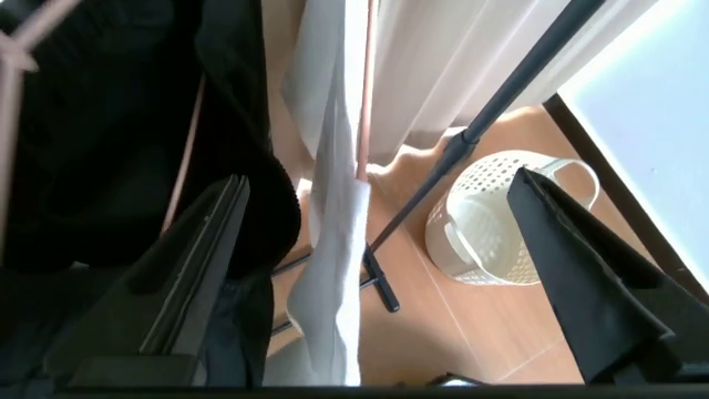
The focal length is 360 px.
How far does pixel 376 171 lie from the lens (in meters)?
1.35

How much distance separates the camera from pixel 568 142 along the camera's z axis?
4.754ft

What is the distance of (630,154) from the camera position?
1270 millimetres

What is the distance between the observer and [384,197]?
4.331 ft

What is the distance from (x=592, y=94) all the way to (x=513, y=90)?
133.5cm

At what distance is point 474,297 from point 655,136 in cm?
80.4

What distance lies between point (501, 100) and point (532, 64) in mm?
41

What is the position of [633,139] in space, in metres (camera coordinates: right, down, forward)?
(0.986, -0.212, 1.240)

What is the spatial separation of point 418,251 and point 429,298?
0.556 ft

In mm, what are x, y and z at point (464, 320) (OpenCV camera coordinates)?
(380, 413, 1206)

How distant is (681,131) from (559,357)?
815mm

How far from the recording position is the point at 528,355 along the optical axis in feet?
3.86

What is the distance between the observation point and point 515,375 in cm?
114.9

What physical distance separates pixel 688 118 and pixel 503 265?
703 mm

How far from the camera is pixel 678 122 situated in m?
1.09

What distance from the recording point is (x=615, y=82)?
1212 millimetres

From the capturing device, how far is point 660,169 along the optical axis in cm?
119.7

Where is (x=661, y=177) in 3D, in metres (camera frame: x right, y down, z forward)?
(1.057, -0.073, 1.204)
